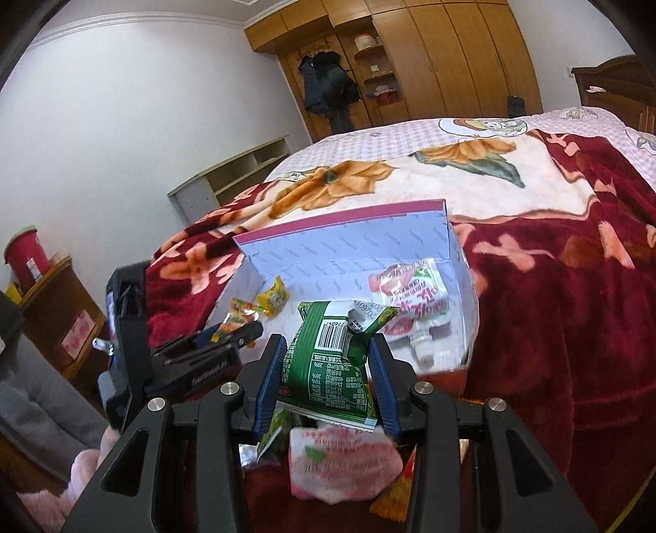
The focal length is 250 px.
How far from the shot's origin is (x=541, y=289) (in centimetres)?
16.4

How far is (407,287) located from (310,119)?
358.8cm

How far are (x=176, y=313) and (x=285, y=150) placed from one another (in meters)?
2.11

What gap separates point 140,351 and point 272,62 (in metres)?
3.71

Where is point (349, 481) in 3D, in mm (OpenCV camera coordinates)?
(12, 123, 113)

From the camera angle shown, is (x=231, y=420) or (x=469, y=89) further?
(x=469, y=89)

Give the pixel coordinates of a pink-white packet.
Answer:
(340,463)

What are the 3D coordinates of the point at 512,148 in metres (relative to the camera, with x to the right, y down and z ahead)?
(0.484, -0.334, 0.471)

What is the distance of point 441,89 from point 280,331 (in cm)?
282.0

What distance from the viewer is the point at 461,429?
0.06 m

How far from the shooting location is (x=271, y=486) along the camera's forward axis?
0.16 meters

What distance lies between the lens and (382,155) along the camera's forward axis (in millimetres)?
762

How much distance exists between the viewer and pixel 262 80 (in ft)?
7.43

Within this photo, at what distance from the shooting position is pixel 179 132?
1432mm

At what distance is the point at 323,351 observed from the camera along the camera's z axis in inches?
3.94

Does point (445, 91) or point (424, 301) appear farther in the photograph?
point (445, 91)

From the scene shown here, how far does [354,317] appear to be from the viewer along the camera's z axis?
0.11m

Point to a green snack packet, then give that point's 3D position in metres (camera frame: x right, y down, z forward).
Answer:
[332,365], at (0.001, 0.036, 0.096)

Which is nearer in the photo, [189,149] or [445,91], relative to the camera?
[189,149]
